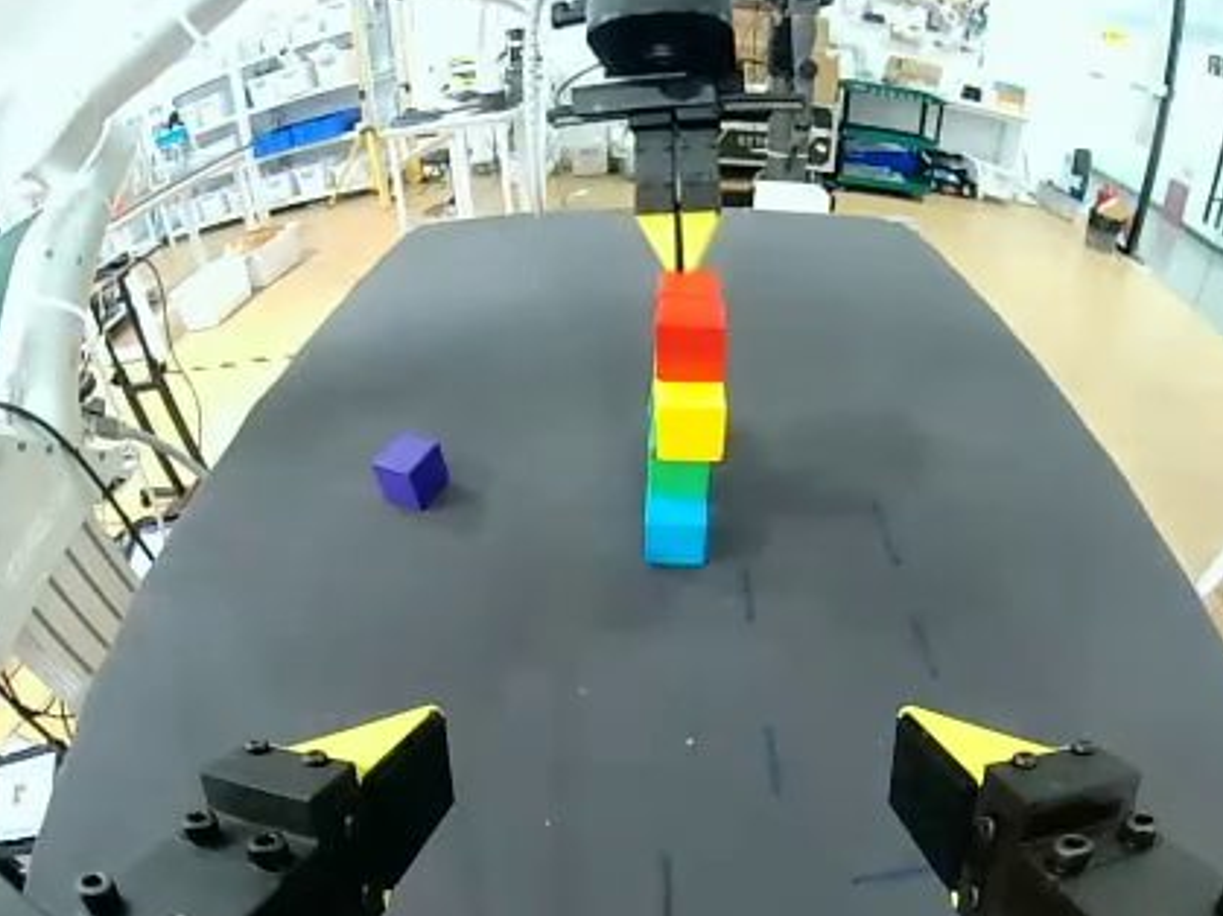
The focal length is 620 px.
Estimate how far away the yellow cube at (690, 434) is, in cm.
27.5
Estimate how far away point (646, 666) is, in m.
0.270
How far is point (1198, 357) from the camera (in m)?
2.355
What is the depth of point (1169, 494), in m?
1.575
